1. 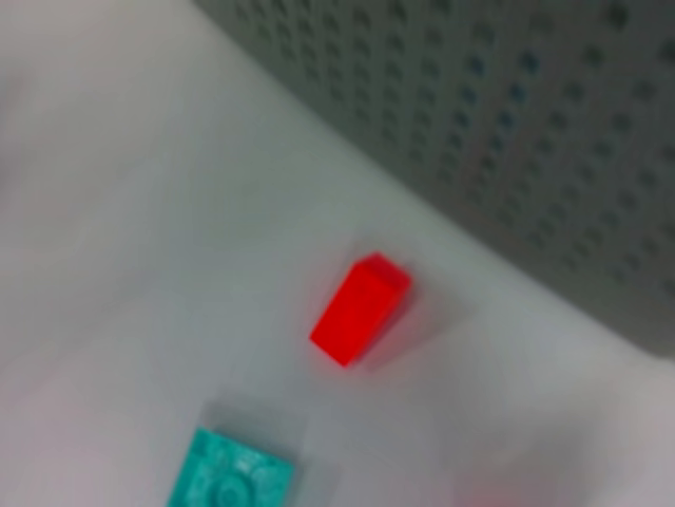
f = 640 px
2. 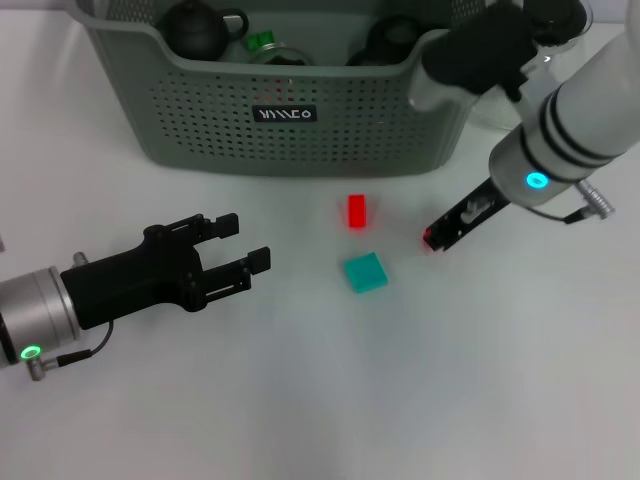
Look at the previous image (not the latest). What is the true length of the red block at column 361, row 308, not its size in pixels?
~3.6 centimetres
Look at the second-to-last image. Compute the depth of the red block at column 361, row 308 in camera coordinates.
~19.8 centimetres
